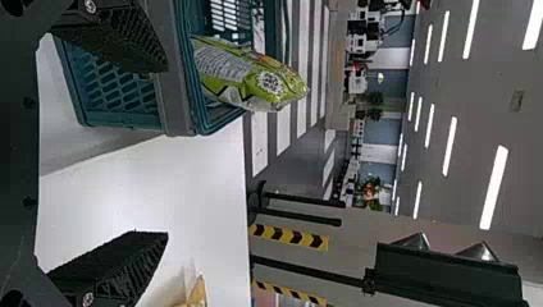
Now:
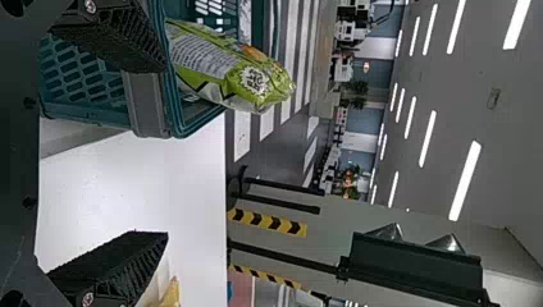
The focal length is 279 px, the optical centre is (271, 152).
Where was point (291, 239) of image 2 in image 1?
[313, 253]
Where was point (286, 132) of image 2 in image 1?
[302, 147]
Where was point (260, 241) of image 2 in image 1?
[282, 255]
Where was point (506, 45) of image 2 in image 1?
[525, 45]
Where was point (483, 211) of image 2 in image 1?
[517, 219]
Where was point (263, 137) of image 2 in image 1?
[280, 152]
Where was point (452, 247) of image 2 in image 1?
[485, 256]
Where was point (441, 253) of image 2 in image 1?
[473, 263]
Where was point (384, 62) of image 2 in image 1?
[399, 71]
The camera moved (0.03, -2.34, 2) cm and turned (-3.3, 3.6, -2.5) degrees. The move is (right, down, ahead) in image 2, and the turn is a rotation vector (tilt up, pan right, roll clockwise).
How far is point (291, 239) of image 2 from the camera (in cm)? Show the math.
Match in image 1: (313, 253)
Lens distortion: small
With the camera's turn undone = (313, 253) rotated by (3.3, -3.6, 2.5) degrees = (291, 236)
Parallax in y = 236 - 239 = -3 px, too small to triangulate
Estimated depth ~ 266.0 cm
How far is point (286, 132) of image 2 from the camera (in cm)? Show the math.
Match in image 1: (302, 147)
Lens distortion: small
With the camera's turn undone = (302, 147) rotated by (3.3, -3.6, 2.5) degrees = (285, 132)
Parallax in x = 285 - 286 = -1 px, too small to triangulate
Estimated depth ~ 471.8 cm
